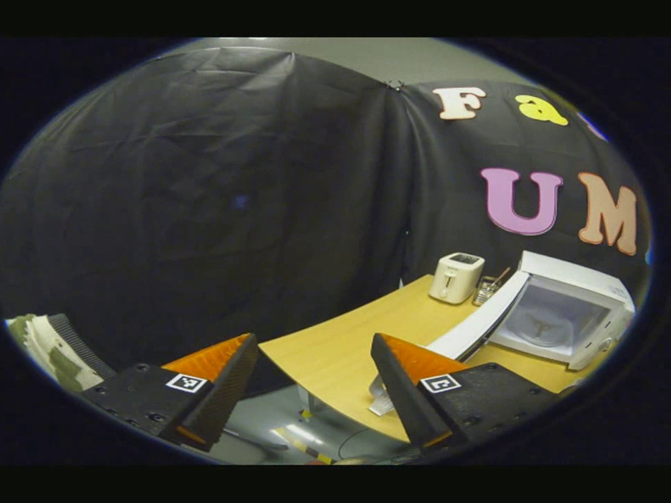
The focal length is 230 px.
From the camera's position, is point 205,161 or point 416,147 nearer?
point 205,161

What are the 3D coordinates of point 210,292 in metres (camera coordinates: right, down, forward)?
(-0.341, 0.127, 0.532)

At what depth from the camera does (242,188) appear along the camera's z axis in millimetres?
522

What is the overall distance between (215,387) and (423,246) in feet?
3.071

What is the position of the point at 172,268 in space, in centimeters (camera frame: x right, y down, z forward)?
(-41.4, 4.9, 46.0)

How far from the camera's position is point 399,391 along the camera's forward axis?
0.283 feet

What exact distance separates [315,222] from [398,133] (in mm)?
570

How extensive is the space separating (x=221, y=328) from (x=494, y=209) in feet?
3.359

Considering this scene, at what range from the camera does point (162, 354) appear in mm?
464

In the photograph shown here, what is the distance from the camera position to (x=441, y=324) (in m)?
0.540

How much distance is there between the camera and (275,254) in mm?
621

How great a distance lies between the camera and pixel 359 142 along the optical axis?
69.3cm

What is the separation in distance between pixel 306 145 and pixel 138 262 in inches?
23.46

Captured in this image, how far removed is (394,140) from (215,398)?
3.204 feet

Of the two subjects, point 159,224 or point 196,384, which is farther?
point 159,224

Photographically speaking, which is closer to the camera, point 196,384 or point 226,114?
point 196,384

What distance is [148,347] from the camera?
433 mm

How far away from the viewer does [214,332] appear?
0.560 metres

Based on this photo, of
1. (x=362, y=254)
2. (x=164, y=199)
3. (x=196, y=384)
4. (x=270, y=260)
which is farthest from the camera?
(x=362, y=254)

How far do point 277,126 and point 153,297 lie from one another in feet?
2.096

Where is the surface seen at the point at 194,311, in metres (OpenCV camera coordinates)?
(-0.391, 0.193, 0.514)

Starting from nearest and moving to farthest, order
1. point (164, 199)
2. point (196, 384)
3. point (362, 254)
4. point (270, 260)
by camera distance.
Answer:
point (196, 384) < point (164, 199) < point (270, 260) < point (362, 254)

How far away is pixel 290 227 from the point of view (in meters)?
0.626
